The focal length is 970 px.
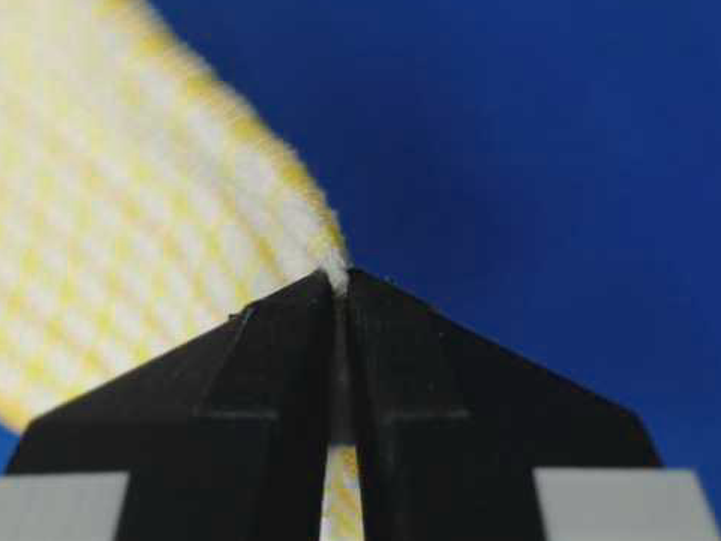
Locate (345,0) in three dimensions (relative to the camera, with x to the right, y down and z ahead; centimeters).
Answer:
(-0.5, -8.5, 30.6)

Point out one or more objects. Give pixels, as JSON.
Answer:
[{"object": "towel", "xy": [71, 176]}]

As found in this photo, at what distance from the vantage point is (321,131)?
29.3cm

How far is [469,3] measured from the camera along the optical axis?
0.999ft

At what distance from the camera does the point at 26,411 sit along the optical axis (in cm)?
26.4

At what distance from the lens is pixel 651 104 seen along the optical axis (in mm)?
294

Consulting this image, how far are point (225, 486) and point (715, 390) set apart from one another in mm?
224

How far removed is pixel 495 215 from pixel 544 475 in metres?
0.210

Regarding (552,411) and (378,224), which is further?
(378,224)

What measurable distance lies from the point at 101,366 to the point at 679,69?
0.191 m

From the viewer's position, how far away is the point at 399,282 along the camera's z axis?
0.281 meters

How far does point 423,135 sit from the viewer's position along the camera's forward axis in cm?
29.3

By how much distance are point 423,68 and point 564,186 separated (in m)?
0.056

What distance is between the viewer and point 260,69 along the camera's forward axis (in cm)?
29.9

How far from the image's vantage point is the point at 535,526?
78 mm

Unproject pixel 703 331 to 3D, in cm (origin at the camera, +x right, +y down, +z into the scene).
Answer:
(9.7, 1.7, 27.7)

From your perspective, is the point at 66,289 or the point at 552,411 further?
the point at 66,289
